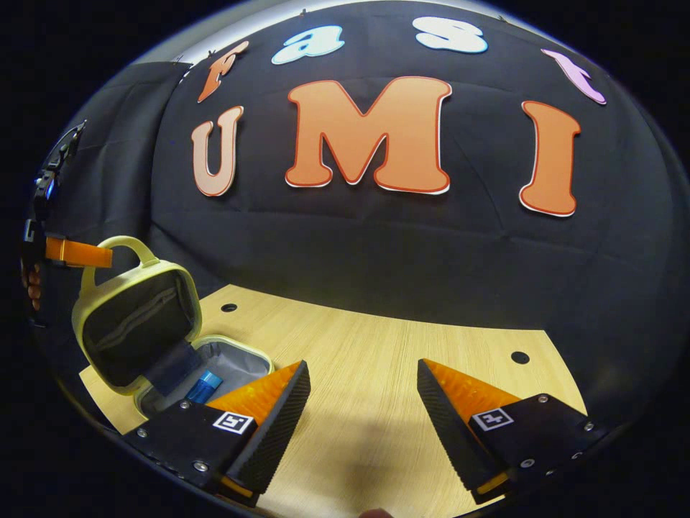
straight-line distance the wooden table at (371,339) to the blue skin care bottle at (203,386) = 397 millimetres
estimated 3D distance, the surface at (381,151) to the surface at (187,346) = 580 millimetres
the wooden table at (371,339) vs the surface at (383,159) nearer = the surface at (383,159)
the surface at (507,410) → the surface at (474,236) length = 428 millimetres
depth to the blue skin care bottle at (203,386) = 314 millimetres
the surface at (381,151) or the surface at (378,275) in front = the surface at (381,151)
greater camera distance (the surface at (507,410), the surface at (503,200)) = the surface at (503,200)
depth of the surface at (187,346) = 352 millimetres
